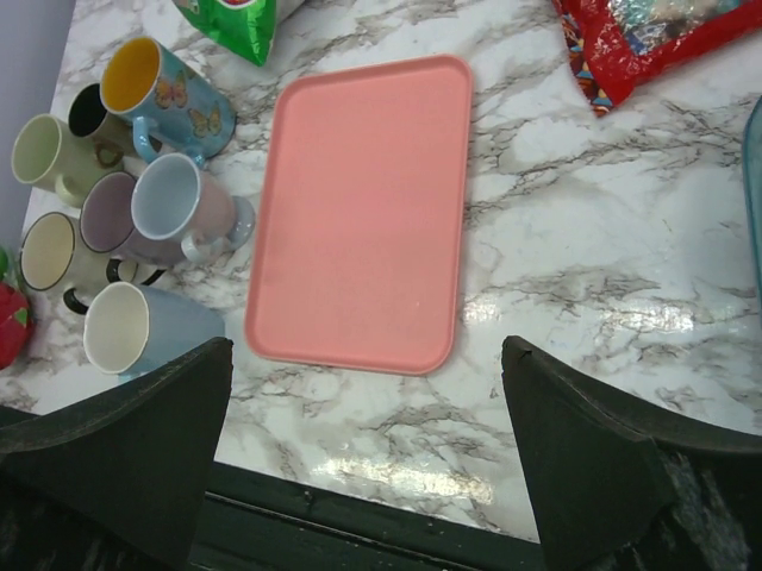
What distance is the pink tray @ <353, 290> from the robot's fingertips in cm? No need to be exact. Answer in JSON.
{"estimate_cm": 30}
In the left-right direction, how far is the light blue mug @ <157, 332> from the fingers in cm? No need to be exact. Answer in JSON. Use signs: + is right.
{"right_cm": -19}
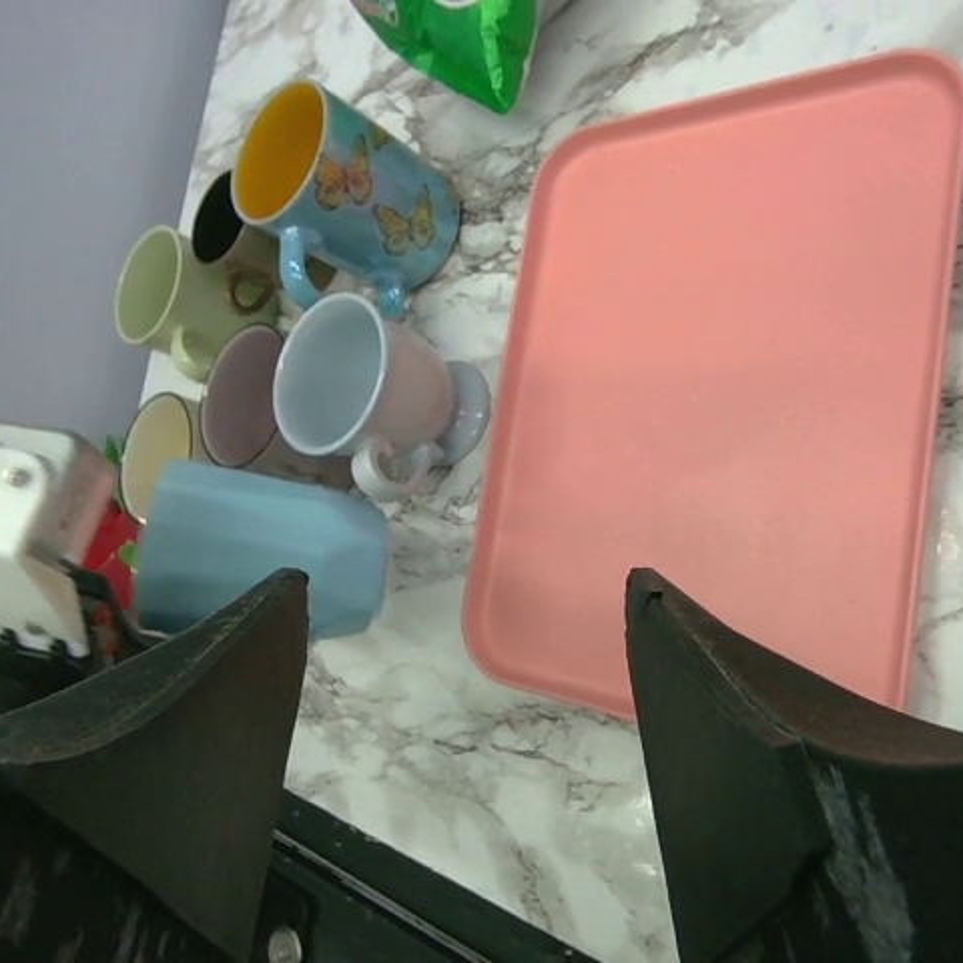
What distance is the pink tray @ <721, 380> from the robot's fingertips in cm? No need to be exact. Answer in JSON.
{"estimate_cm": 26}
In the left-right direction, how far is the butterfly mug @ <346, 195> from the fingers in cm? No need to be exact. Answer in JSON. Count right as positive.
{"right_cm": -7}
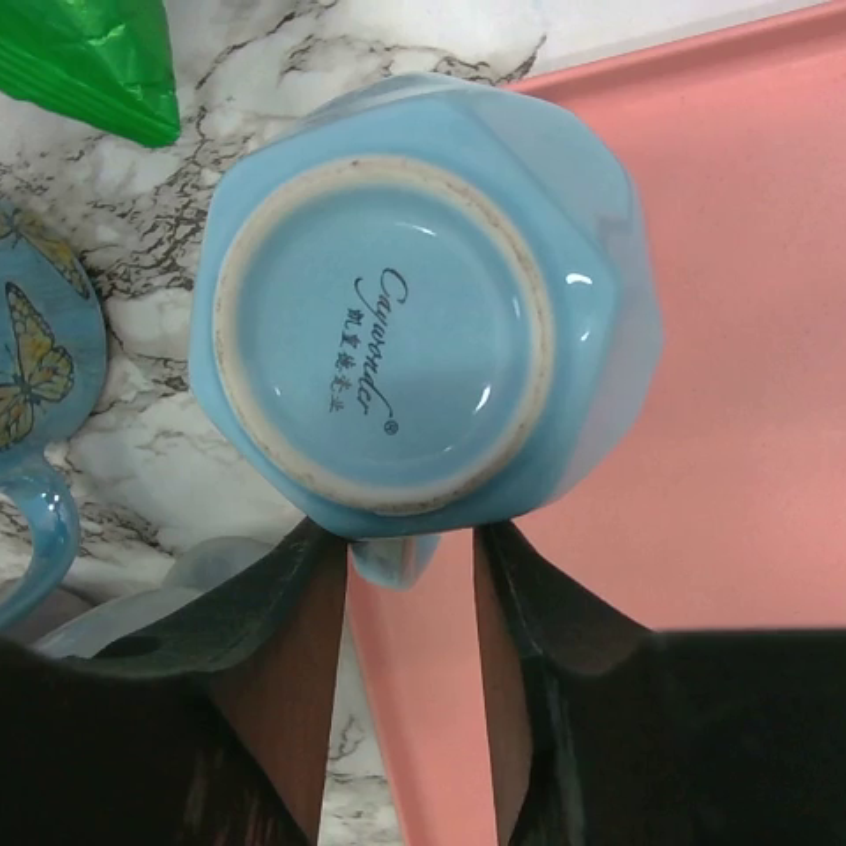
What distance is the pink tray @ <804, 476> from the robot's fingertips in cm? No need to be exact. Answer in JSON.
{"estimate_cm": 12}
